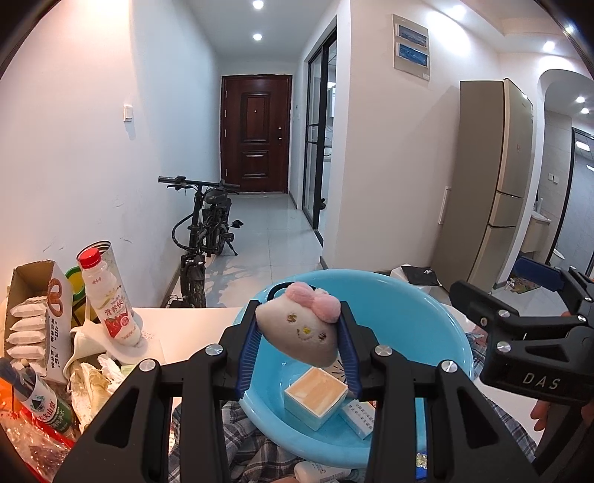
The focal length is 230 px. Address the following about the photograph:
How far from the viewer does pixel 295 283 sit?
0.366ft

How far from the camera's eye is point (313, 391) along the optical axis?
0.765 feet

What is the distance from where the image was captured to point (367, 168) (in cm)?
138.3

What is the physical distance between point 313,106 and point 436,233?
1911 millimetres

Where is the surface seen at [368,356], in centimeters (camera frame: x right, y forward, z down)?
(2.7, 7.3, 3.9)

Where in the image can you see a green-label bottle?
(41, 397)

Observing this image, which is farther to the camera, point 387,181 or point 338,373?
point 387,181

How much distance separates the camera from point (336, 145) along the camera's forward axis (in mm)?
1438

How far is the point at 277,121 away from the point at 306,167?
3.976ft

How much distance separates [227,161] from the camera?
3.566 meters

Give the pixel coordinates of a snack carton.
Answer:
(34,319)

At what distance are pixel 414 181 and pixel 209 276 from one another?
5.761 feet

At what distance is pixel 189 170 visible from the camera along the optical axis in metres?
1.992

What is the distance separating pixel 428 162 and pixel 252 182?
3017 millimetres

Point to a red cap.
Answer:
(90, 258)

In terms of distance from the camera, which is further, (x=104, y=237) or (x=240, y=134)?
(x=240, y=134)

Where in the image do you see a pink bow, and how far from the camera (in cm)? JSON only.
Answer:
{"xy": [325, 307], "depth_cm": 10.4}

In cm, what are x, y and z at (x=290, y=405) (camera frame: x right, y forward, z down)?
(-0.6, 23.9, 19.9)

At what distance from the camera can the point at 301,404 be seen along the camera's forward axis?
0.217 metres

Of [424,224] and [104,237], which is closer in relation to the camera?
[104,237]

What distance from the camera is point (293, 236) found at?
8.252 feet
